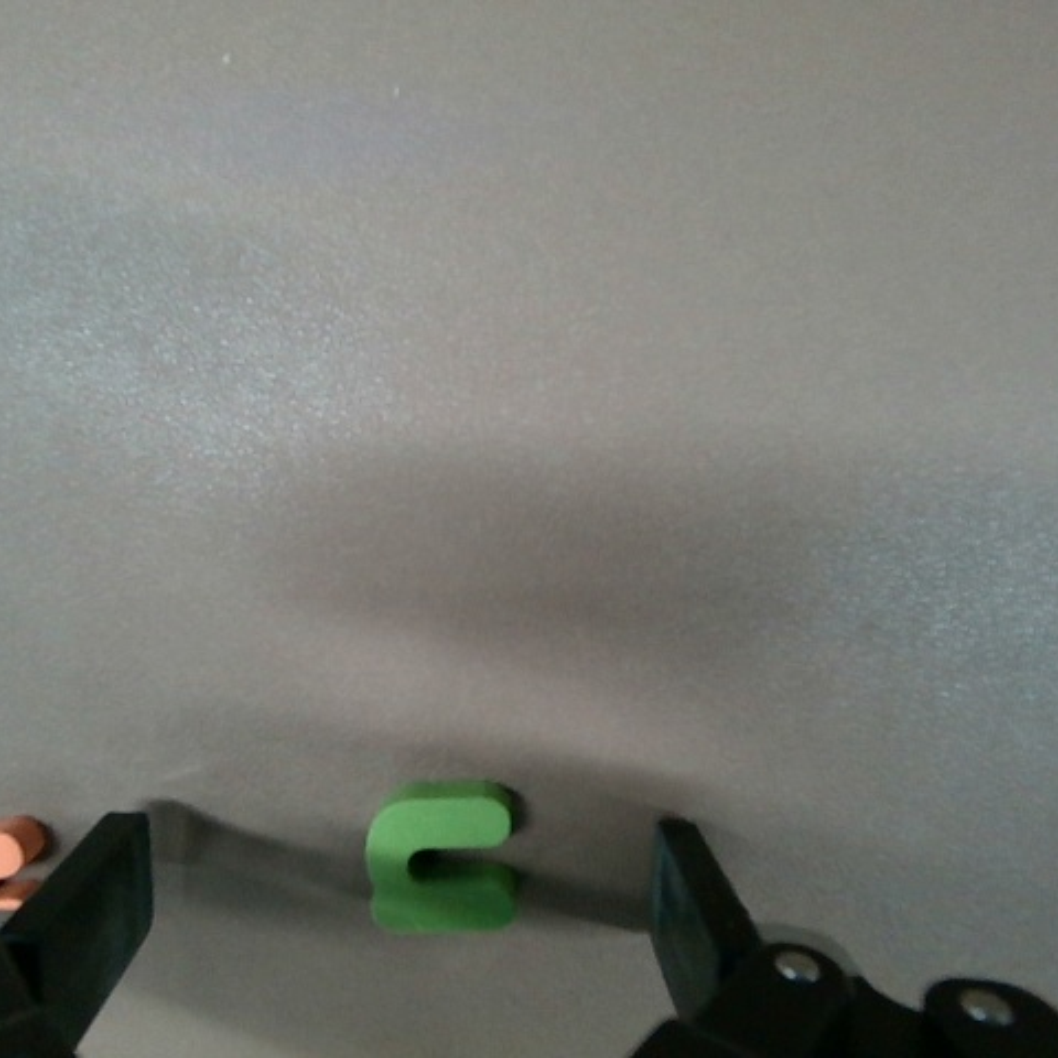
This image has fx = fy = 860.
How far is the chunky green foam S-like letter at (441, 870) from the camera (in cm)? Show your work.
Physical size ≈ 2.4 cm
Edge pixels: (441, 783), (441, 931)
Apparent size = 931 - 783 = 148 px
Depth = focal length × physical size / apparent size = 860 × 2.4 / 148 = 13.9 cm
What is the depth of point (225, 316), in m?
0.140
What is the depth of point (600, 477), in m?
0.138
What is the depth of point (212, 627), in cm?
14.5
